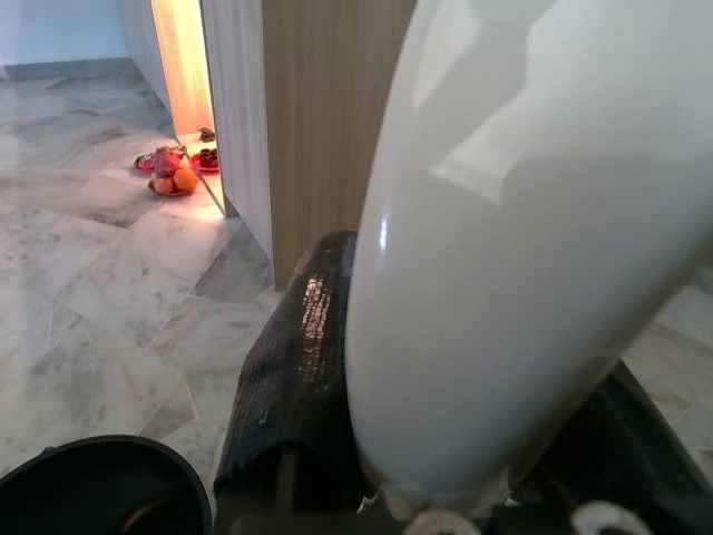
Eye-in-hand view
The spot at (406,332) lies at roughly 7.3 centimetres from the camera.
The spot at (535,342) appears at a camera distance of 6.6 centimetres.
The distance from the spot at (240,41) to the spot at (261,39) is 12.7 centimetres.
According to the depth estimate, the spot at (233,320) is 107.7 centimetres from the camera.
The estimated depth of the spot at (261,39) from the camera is 80.9 centimetres.
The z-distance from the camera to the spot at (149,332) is 102.7 centimetres.
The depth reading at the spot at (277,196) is 99.3 centimetres.
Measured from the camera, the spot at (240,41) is 90.9 centimetres away.
